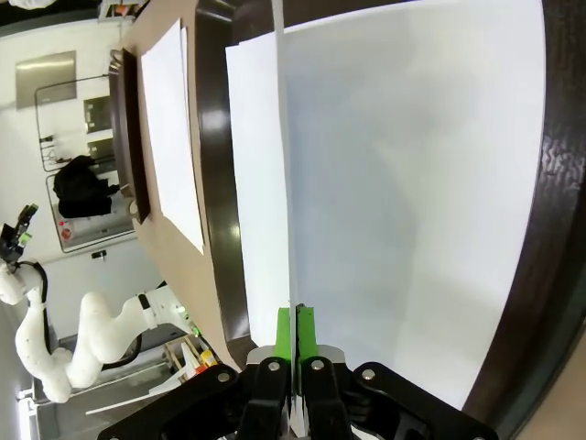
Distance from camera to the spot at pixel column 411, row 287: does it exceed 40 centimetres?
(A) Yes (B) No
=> (B) No
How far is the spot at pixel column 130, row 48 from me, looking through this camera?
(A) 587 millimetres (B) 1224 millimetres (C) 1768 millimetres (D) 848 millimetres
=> (A) 587 millimetres
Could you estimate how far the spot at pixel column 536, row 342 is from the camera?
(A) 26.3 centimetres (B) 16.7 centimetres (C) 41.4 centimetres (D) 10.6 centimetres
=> (D) 10.6 centimetres
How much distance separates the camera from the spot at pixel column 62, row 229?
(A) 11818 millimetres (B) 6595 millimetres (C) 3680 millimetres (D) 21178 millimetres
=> (C) 3680 millimetres
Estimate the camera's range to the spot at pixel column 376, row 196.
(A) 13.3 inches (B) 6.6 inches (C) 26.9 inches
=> (B) 6.6 inches
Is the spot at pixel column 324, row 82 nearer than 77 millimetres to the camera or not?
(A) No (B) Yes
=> (A) No
